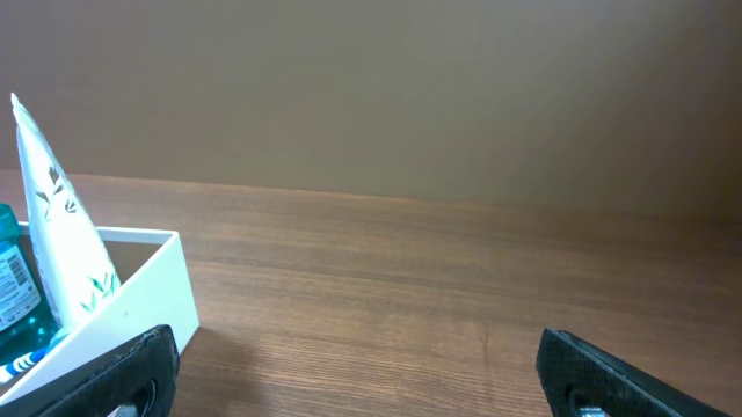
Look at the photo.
Is the toothpaste at pixel (81, 283) right of the gripper or left of it?

It's left for the toothpaste at pixel (81, 283).

how much further does the gripper need to advance to be level with the toothpaste at pixel (81, 283)
Give it in inches.

Around 5.4 inches forward.

